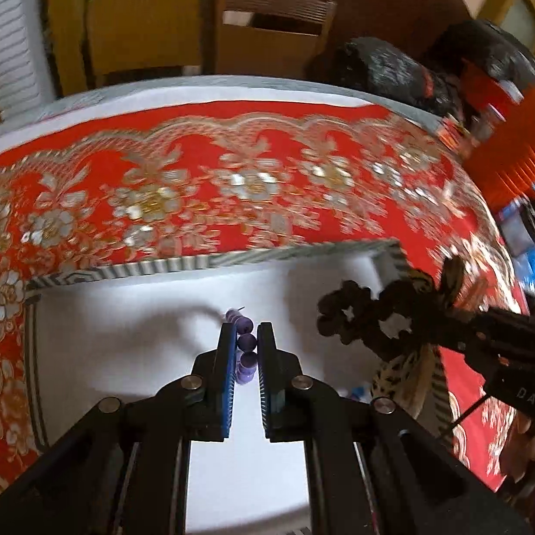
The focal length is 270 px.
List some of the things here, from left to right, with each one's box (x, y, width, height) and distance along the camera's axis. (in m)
1. white tray: [25, 241, 383, 292], 0.181 m
2. black plastic bag: [330, 37, 133, 84], 0.521 m

